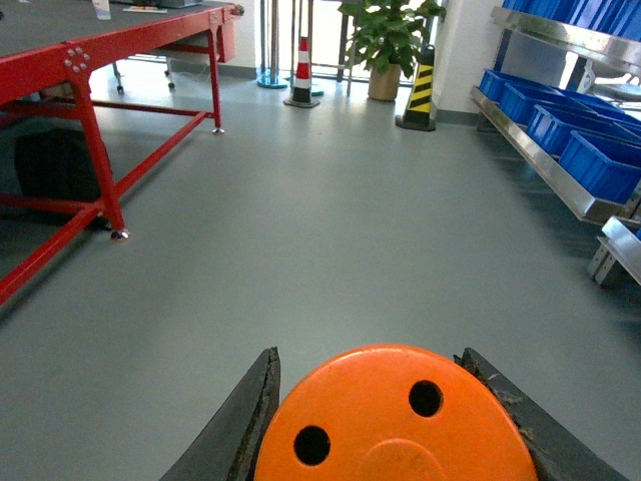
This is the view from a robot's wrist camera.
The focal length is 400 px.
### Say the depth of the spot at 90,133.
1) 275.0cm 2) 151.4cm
2)

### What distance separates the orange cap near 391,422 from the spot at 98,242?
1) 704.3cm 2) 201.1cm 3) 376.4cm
2)

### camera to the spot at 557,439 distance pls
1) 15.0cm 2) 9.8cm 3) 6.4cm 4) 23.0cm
3)

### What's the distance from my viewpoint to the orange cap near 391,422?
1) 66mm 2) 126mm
1)

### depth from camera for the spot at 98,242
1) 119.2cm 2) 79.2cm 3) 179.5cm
3)

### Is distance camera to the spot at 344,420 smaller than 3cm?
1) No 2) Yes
1)

